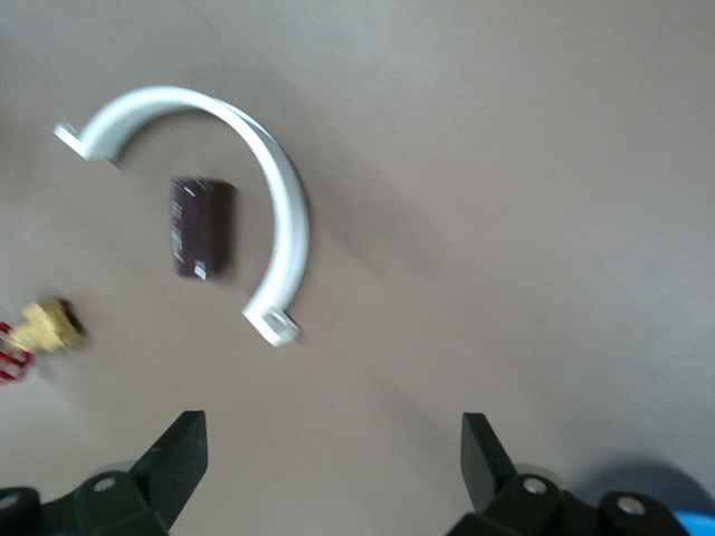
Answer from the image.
Is it pixel (97, 400) or the dark capacitor at (201, 227) that's farther from the camera?
A: the dark capacitor at (201, 227)
B: pixel (97, 400)
Answer: B
Report the depth value at pixel (173, 472).
A: 6.0 centimetres
B: 12.5 centimetres
Answer: B
Do you think pixel (274, 383) or pixel (189, 181) is closer to the camera?
A: pixel (189, 181)
B: pixel (274, 383)
Answer: A
From where this photo was taken, how far away is pixel (440, 267)?
A: 25.5 centimetres
B: 2.6 centimetres
C: 11.9 centimetres
D: 5.5 centimetres
Answer: A
